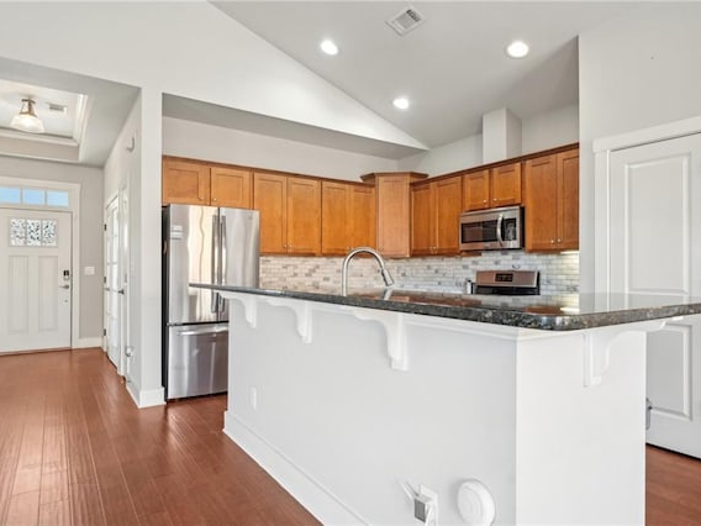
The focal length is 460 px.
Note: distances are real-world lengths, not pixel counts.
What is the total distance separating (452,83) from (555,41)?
1.12 meters

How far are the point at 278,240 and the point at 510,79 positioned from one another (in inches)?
114

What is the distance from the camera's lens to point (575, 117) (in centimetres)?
439

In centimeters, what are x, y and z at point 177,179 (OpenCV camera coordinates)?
(-171, -82, 460)

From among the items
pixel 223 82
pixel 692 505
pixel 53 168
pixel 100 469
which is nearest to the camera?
pixel 692 505

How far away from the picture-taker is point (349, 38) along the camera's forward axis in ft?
14.0

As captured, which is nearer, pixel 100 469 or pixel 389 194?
pixel 100 469

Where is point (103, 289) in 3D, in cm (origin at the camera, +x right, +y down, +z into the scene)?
(-375, 40, 708)

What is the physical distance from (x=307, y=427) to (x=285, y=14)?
3.56 m

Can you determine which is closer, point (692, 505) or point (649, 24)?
point (692, 505)

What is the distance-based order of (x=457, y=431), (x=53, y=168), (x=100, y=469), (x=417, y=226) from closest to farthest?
1. (x=457, y=431)
2. (x=100, y=469)
3. (x=417, y=226)
4. (x=53, y=168)

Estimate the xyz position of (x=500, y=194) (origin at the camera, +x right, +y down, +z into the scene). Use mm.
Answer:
(1515, -691, 4593)

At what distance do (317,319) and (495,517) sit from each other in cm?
119

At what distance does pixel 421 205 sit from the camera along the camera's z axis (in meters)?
5.64

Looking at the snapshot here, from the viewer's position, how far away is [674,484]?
97.6 inches

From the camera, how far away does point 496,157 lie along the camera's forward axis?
15.8 ft

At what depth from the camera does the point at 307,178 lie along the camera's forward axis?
544 centimetres

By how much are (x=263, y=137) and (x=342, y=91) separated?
1105 mm

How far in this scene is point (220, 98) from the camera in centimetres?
437

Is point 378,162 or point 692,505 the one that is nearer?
point 692,505

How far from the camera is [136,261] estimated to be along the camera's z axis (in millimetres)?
4236

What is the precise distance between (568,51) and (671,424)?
289 cm

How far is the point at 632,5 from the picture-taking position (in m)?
3.08
